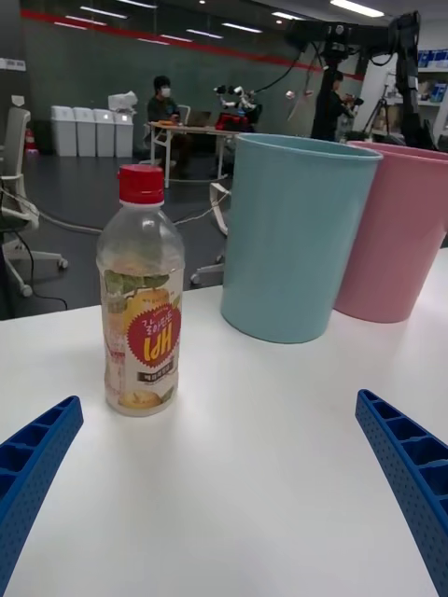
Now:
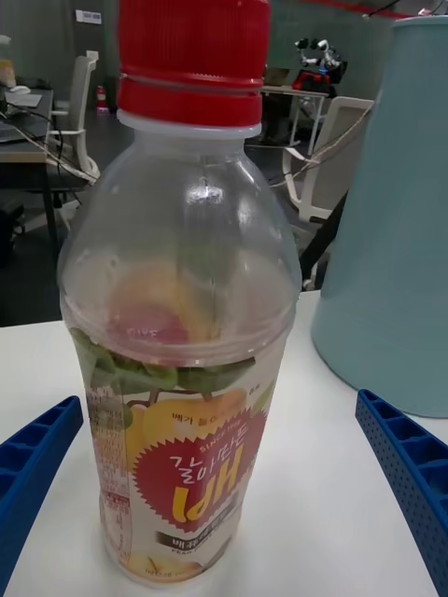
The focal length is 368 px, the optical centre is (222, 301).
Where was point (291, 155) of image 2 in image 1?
[216, 189]
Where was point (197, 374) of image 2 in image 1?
[150, 279]
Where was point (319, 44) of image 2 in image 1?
[235, 90]
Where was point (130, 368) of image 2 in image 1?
[127, 279]
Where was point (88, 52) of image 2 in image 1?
[13, 97]
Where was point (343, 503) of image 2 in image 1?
[234, 379]
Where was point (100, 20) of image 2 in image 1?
[24, 68]
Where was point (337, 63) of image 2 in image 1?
[253, 106]
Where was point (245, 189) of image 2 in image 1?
[161, 221]
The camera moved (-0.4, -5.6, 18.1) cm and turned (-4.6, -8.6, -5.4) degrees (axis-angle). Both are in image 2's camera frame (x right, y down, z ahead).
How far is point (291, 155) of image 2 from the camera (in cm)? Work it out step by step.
In image 1: (216, 189)
Lens distortion: small
Corrected for the turn = (216, 189) rotated by (4.6, 8.6, 5.4) degrees = (285, 157)
Parallax in x = 285 - 291 = -6 px, too small to triangulate
Depth by eye ≈ 183.4 cm
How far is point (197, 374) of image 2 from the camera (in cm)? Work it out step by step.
In image 1: (150, 279)
Lens distortion: small
Corrected for the turn = (150, 279) rotated by (4.6, 8.6, 5.4) degrees = (209, 246)
Parallax in y = 246 - 374 = -128 px
Pixels from centre = 246 - 301 = -55 px
Depth = (focal length × move down - pixels from centre × move ahead) / parallax = (368 × (-5.6) - (-55) × 18.1) / (-128) = (-2060.8 - (-995.5)) / (-128) = -1065.3 / (-128) = 8.3 cm
